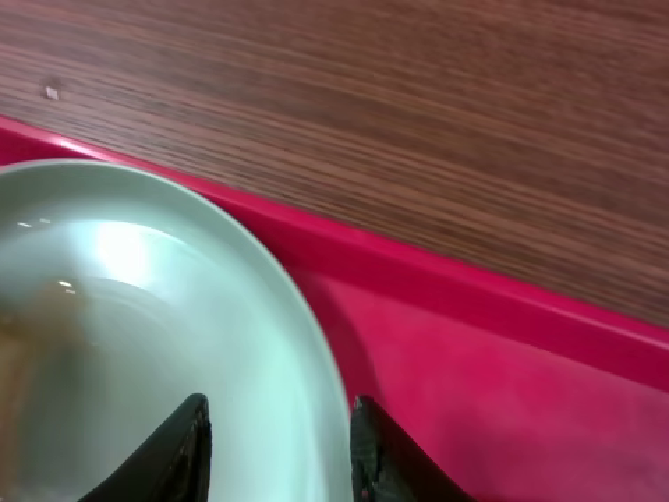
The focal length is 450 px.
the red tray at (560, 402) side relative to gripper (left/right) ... Right
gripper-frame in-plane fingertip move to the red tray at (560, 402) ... Right by 8.3 centimetres; down by 2.5 centimetres
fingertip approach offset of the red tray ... 3.0 centimetres
